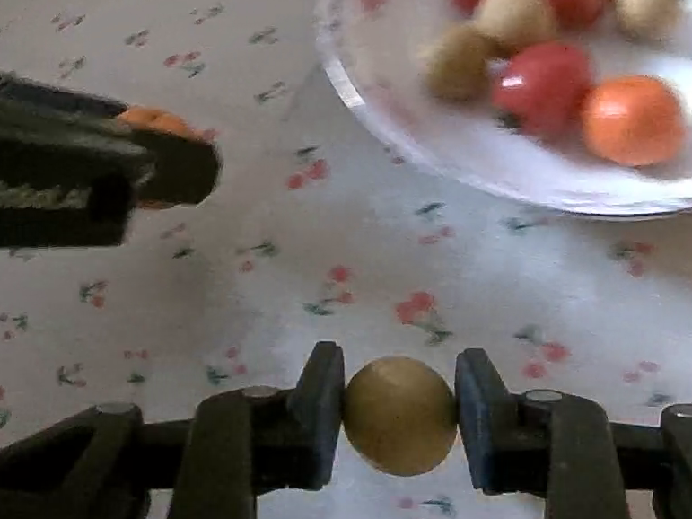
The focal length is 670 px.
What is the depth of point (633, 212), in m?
0.173
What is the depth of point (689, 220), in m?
0.207
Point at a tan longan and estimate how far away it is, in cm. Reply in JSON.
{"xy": [399, 417], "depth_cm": 11.9}
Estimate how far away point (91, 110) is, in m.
0.189
